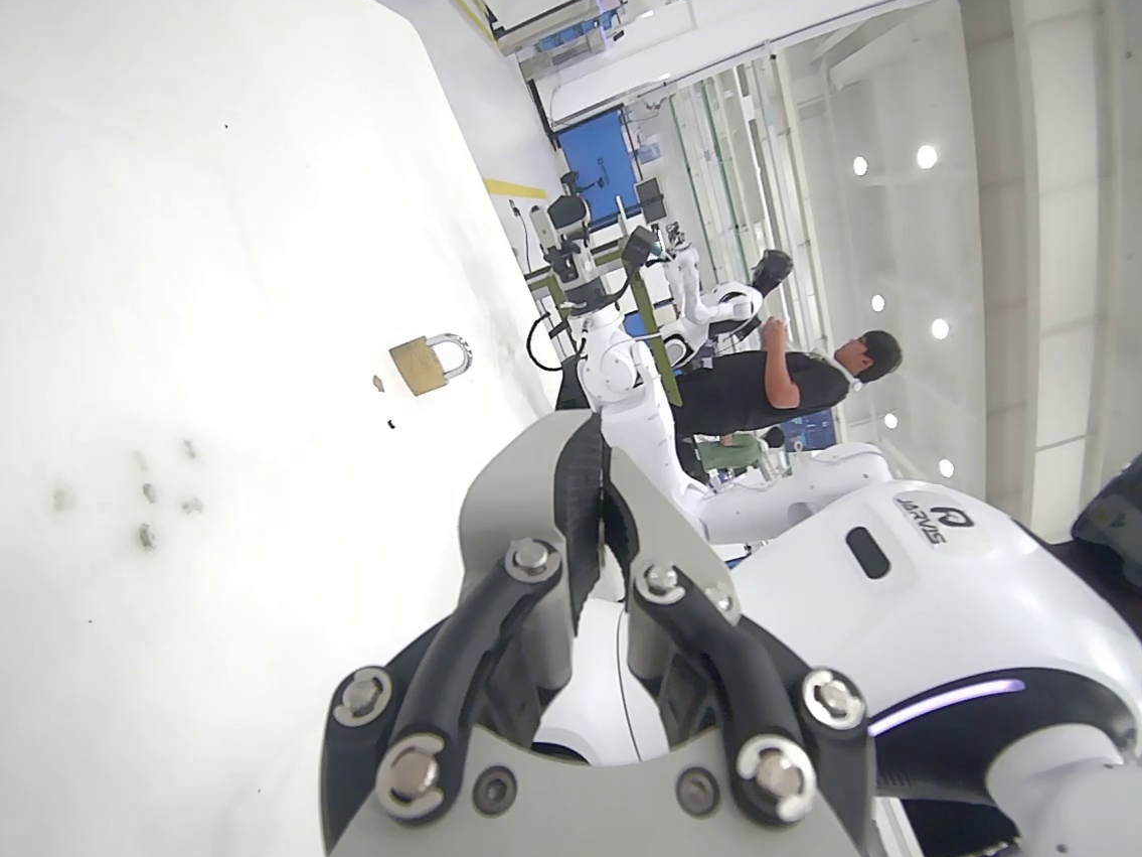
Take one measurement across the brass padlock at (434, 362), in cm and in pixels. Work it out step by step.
Physical size ≈ 4.2 cm
Endpoints: (424, 337), (443, 384)
Apparent size = √((443 − 424)² + (384 − 337)²) = 51 px
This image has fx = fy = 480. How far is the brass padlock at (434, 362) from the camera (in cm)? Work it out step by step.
Depth = focal length × physical size / apparent size = 480 × 4.2 / 51 = 39.5 cm
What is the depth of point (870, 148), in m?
4.49
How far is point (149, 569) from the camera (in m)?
0.18
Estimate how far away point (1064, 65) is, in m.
2.50
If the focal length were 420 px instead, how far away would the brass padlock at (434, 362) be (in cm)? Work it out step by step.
Depth = focal length × physical size / apparent size = 420 × 4.2 / 51 = 34.6 cm
